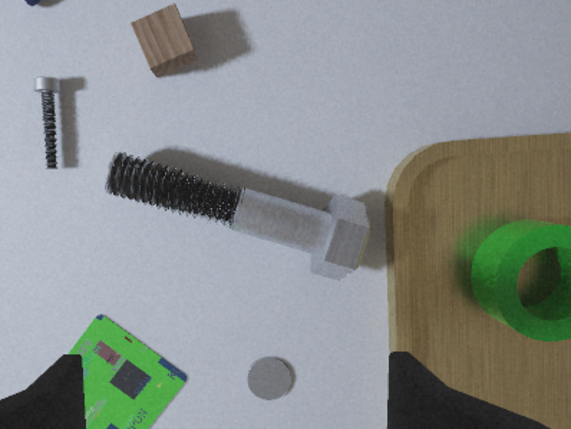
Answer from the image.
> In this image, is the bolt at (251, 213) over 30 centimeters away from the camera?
no
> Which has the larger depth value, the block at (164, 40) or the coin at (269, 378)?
The coin is further away.
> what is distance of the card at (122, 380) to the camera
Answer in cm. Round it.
Its depth is about 21 centimeters.
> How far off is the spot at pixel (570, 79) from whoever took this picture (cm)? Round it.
About 23 centimeters.
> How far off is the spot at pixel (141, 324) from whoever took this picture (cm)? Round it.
The camera is 21 centimeters from the spot at pixel (141, 324).
